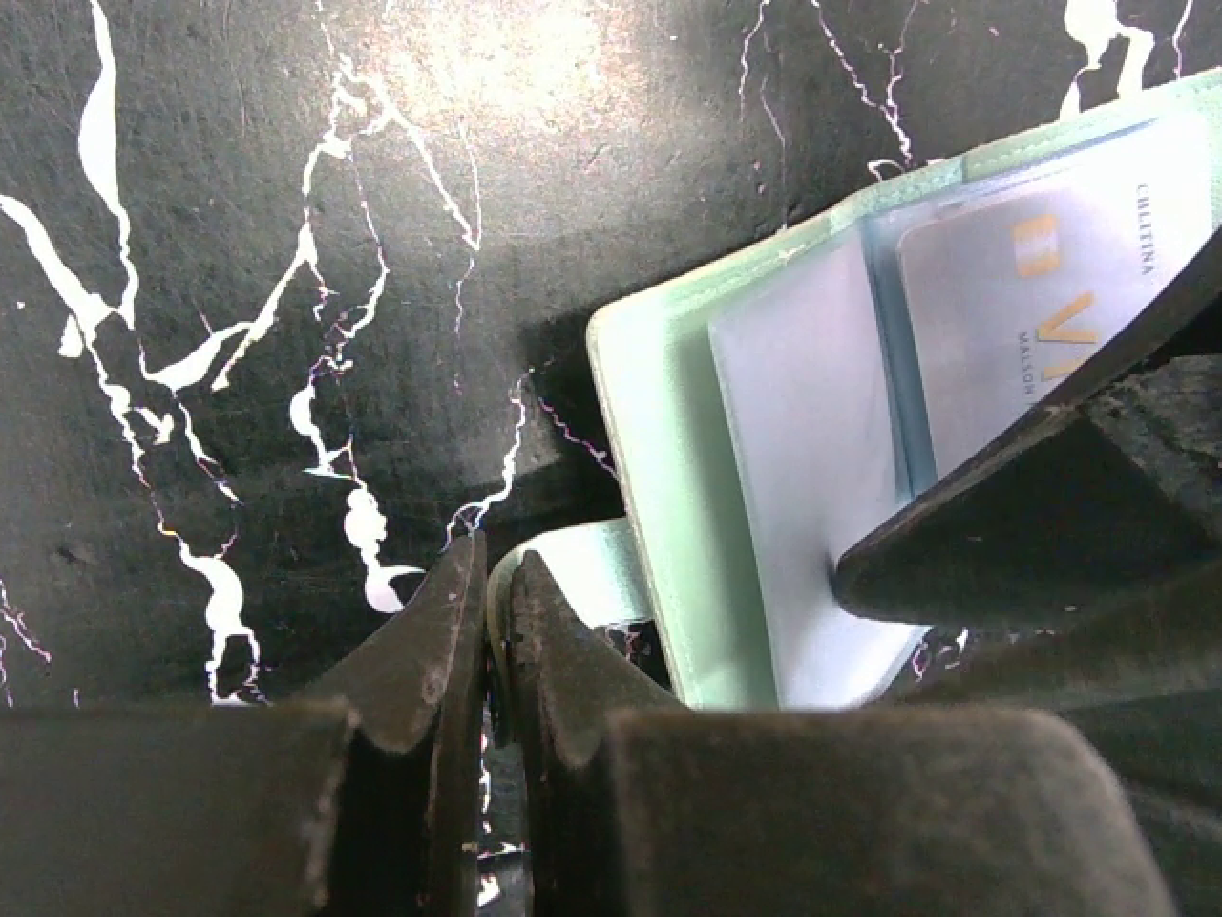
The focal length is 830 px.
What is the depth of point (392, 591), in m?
0.179
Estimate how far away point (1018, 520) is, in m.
0.134
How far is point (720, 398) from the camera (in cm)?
14.8
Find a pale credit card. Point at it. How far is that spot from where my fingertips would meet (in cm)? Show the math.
Where the fingertips would meet: pixel (496, 565), depth ≈ 14.9 cm
Pale credit card: pixel (1039, 266), depth ≈ 16.4 cm
Ahead = object depth − fingertip depth = 16.4 − 14.9 = 1.5 cm
Right of the fingertips ≈ 10.9 cm
Down from the fingertips ≈ -5.8 cm
Straight-line distance = √(ahead² + right² + down²) = √(1.5² + 10.9² + (-5.8)²) = 12.4 cm
